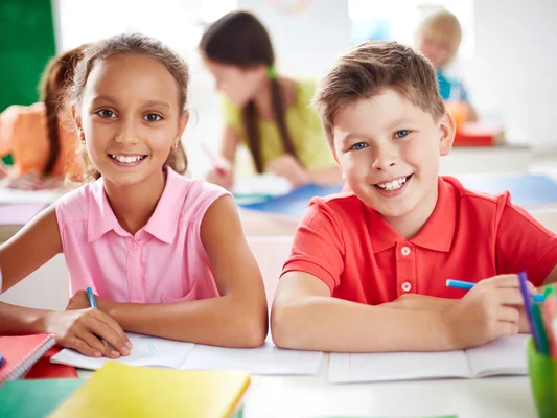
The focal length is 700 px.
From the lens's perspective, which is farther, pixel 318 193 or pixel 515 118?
pixel 515 118

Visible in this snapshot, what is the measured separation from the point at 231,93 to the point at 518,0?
3.99 metres

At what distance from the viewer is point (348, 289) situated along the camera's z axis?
1198 millimetres

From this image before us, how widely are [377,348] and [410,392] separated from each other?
5.1 inches

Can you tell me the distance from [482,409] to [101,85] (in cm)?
81

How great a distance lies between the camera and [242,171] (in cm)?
389

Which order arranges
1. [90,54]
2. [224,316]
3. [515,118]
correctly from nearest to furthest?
[224,316], [90,54], [515,118]

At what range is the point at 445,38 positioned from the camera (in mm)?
3270

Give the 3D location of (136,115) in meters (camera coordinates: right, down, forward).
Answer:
(-0.24, -0.16, 1.19)

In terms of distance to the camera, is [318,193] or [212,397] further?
[318,193]

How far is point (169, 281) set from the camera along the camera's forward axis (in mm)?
1271

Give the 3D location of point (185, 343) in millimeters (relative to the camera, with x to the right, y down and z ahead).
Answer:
(-136, 196, 1020)

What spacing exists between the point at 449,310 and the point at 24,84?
4243 mm

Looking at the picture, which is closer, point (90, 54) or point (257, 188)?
point (90, 54)

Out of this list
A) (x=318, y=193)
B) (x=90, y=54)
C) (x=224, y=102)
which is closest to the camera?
(x=90, y=54)

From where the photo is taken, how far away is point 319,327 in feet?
3.14

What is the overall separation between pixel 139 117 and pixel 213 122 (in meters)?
4.08

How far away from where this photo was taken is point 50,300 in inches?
60.2

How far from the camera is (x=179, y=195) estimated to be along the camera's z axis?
128 centimetres

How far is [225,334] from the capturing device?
1.01 m

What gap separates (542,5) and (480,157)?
370 centimetres

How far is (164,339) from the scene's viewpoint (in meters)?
1.04

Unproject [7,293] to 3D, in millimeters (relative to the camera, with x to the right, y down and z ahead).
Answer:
(-590, 183, 1529)
